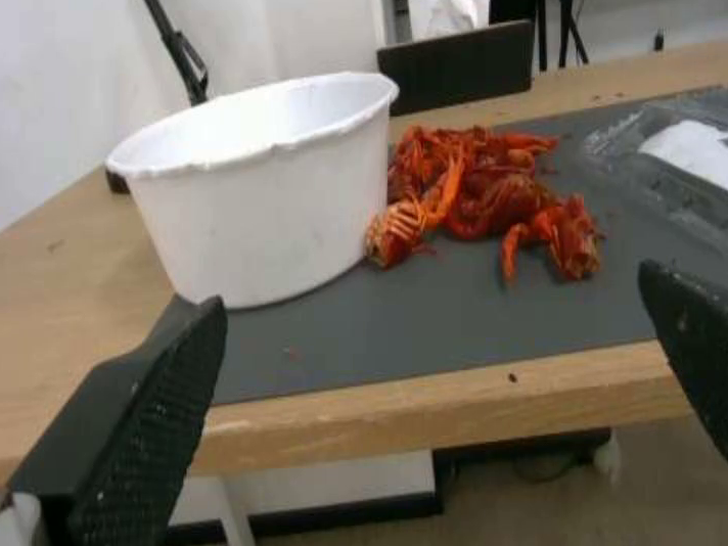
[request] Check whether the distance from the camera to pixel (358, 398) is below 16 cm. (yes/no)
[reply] No
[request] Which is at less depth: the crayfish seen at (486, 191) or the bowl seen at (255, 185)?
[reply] bowl
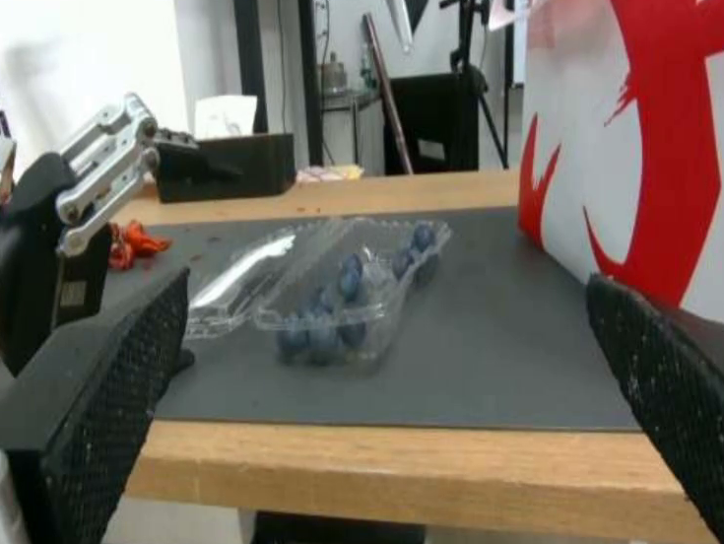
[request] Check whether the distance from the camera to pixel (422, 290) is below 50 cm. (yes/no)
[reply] Yes
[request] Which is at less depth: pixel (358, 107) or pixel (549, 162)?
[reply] pixel (549, 162)
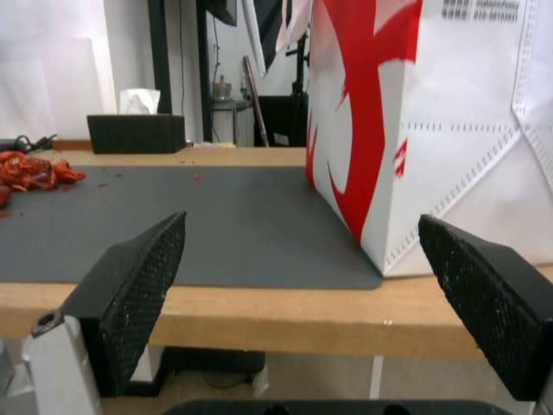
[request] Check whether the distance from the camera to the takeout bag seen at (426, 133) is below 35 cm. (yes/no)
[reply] Yes
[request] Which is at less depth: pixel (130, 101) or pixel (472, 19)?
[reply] pixel (472, 19)
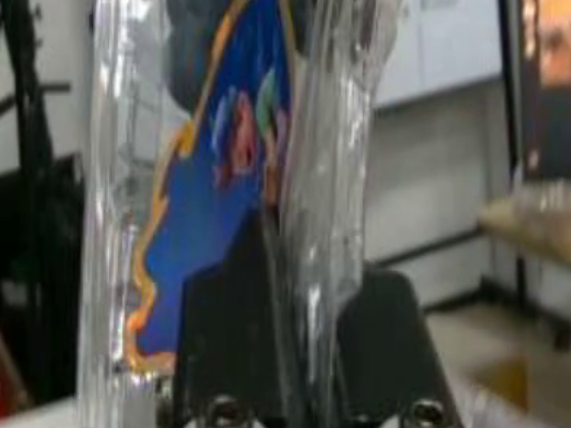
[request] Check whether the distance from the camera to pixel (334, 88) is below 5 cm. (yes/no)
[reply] No
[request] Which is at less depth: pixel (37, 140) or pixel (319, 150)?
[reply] pixel (319, 150)
